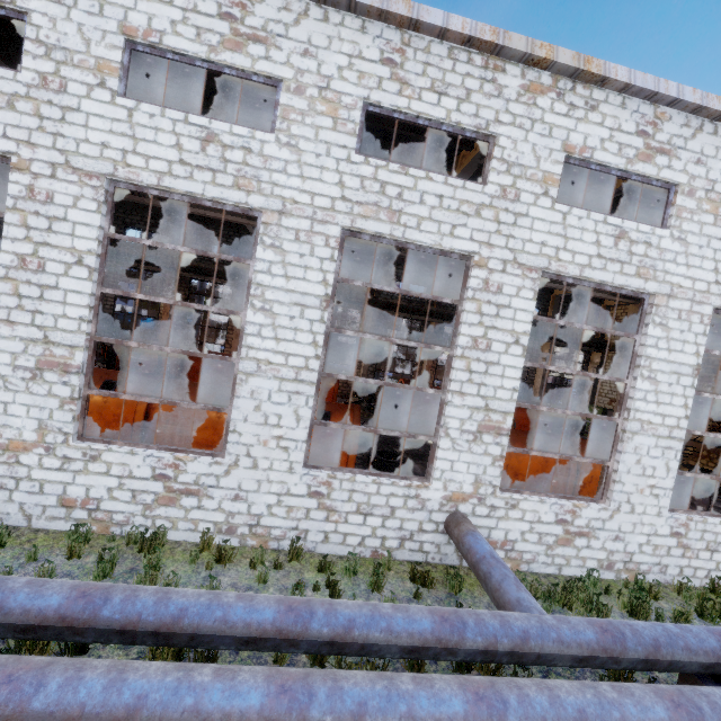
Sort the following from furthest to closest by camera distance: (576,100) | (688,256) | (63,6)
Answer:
(688,256) > (576,100) > (63,6)

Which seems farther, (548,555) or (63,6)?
(548,555)

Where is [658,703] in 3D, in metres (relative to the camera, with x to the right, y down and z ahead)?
(3.34, 3.84, 4.04)

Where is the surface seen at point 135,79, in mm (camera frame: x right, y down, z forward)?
(-6780, -8479, 10875)

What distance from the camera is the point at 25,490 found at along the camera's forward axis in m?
7.02

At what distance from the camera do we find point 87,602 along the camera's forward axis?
4.12m

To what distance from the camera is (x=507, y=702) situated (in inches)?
148

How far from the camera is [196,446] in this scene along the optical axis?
10141 millimetres

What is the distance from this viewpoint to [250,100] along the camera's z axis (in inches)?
432

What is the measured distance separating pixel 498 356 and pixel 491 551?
3.92 meters

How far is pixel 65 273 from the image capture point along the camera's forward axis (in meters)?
6.81

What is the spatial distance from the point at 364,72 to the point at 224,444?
8.07m

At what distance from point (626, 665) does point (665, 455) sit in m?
5.64

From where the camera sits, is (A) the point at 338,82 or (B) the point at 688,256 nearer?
(A) the point at 338,82

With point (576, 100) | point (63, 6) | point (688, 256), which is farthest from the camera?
point (688, 256)

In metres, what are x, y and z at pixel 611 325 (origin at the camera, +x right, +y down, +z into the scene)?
(19.07, -2.70, 27.42)

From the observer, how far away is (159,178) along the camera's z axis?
689 centimetres

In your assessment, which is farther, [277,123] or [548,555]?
[548,555]

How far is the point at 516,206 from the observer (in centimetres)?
781

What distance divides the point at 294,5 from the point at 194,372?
1745 cm

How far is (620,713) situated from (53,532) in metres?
9.38

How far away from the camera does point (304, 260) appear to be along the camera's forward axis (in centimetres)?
734

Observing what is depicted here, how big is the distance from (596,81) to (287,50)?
21.3ft
